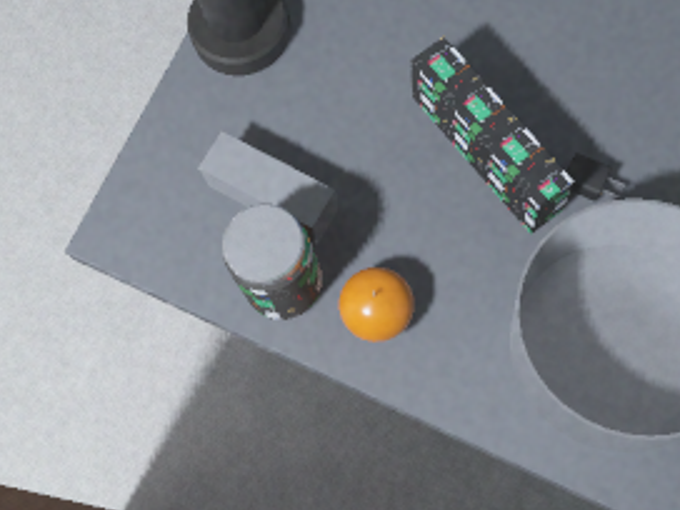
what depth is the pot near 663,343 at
Depth: 995 mm.
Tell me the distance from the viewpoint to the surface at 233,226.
Its depth is about 925 mm.
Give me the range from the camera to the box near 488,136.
982 mm from the camera.
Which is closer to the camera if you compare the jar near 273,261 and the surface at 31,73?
Closer: the jar near 273,261
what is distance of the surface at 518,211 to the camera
Somewhere near 1023 mm.
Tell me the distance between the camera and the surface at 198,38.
Maybe 1089 mm.
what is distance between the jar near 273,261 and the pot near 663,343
Around 365 mm, point to point.
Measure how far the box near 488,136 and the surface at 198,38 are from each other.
The distance is about 315 mm.
